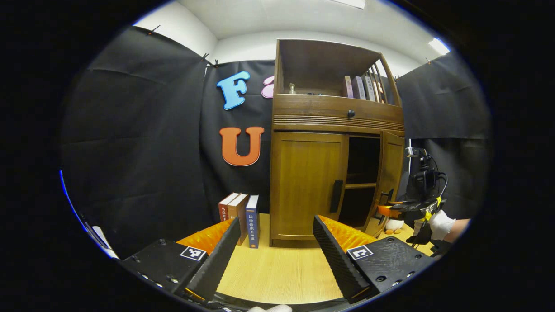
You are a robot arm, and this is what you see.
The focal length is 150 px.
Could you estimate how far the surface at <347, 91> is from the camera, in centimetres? 64.4 cm
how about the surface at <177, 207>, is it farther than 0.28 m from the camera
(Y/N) Y
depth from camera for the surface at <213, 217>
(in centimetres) 94.4 cm
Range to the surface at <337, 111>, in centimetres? 45.9 cm
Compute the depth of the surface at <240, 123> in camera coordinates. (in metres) 0.923 m
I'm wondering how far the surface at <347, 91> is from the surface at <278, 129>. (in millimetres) 508 mm
